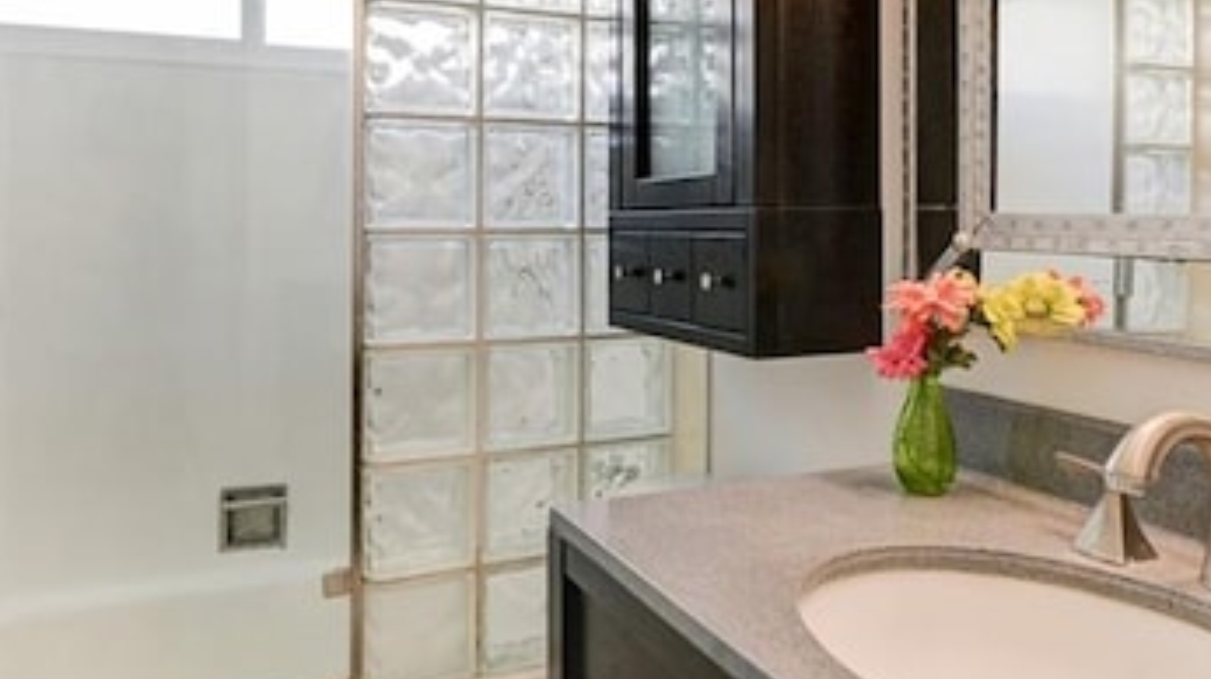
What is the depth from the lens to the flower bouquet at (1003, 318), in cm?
106.9
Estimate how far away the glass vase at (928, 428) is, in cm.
109.5
